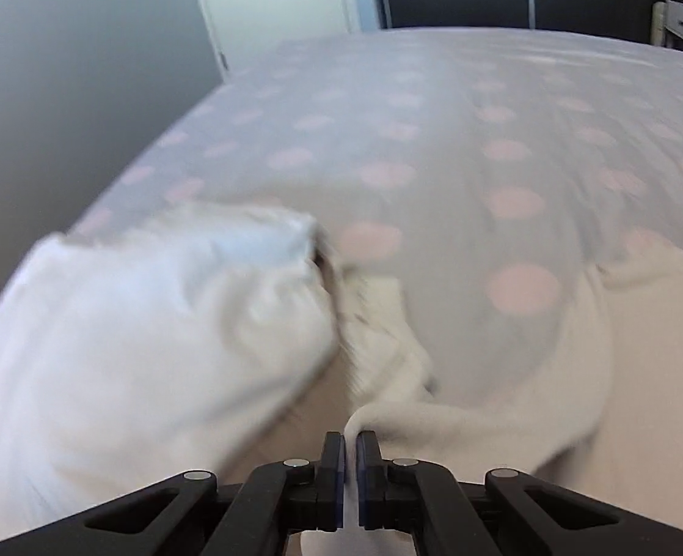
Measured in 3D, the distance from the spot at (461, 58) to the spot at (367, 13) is 4.1 ft.
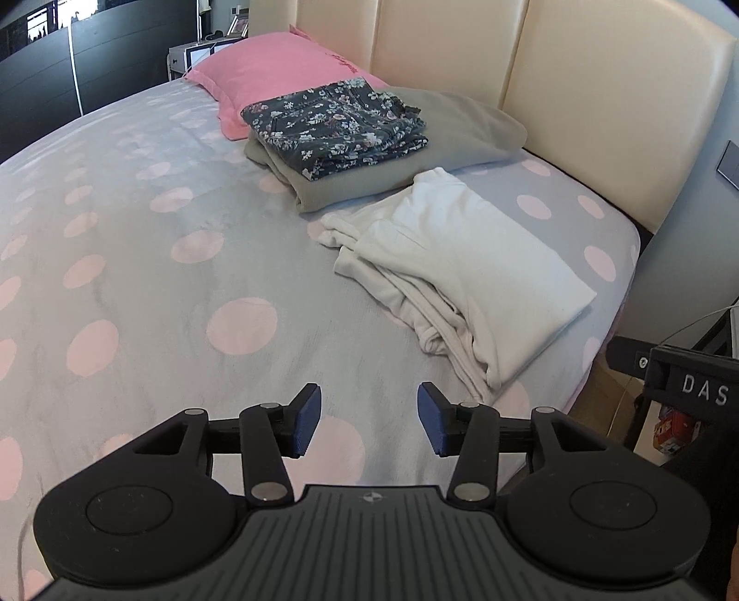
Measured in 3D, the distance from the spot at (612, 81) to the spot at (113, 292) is 3.1 ft.
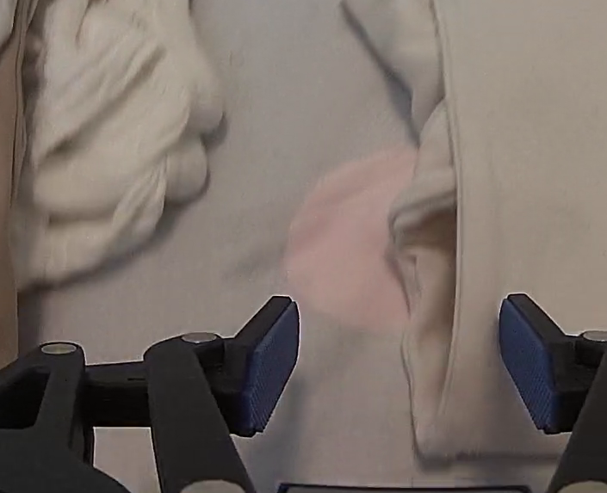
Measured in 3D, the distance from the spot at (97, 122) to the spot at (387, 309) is 0.4 ft.
